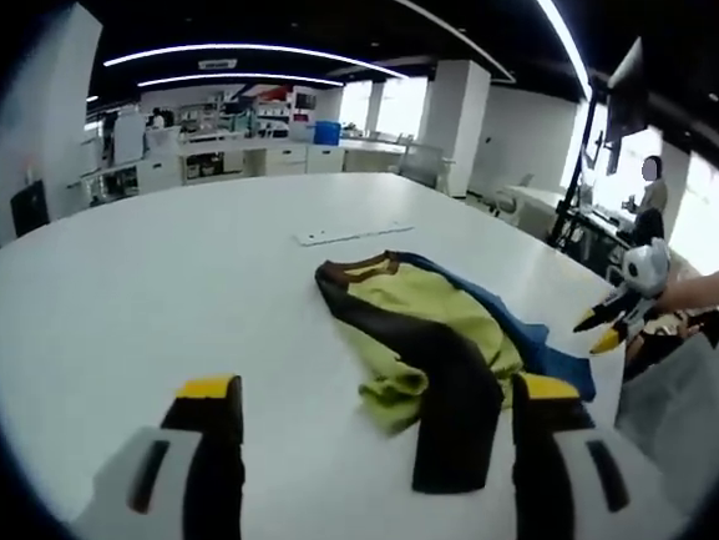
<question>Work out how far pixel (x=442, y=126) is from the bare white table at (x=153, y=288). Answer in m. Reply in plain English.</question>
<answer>Measured in 3D, the distance from pixel (x=442, y=126) to the bare white table at (x=153, y=288) is 4.69 meters.</answer>
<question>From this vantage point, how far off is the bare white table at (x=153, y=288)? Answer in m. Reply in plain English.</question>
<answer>In camera coordinates, the bare white table at (x=153, y=288) has a depth of 0.32 meters.</answer>
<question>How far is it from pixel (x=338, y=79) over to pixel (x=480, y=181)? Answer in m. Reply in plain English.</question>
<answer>Pixel (x=338, y=79) and pixel (x=480, y=181) are 4.65 meters apart.</answer>
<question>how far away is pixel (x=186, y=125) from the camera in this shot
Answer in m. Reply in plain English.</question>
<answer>The range from the camera to pixel (x=186, y=125) is 4.18 meters.</answer>
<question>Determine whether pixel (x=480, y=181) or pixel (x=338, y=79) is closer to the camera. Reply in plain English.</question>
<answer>Of pixel (x=480, y=181) and pixel (x=338, y=79), the shallower in depth is pixel (x=480, y=181).</answer>
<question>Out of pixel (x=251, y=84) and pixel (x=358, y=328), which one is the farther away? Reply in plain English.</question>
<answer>Looking at pixel (x=251, y=84) and pixel (x=358, y=328), the one further back is pixel (x=251, y=84).</answer>
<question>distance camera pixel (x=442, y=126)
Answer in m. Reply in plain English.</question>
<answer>Pixel (x=442, y=126) sits 3.89 meters from the camera.</answer>
